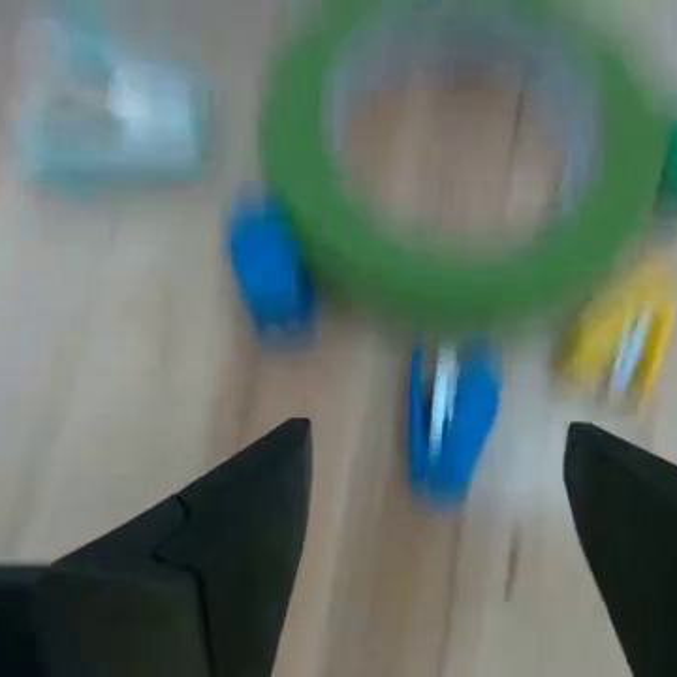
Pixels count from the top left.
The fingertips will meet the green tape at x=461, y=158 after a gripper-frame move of 1.4 centimeters right, 4.2 centimeters up and 11.7 centimeters forward.
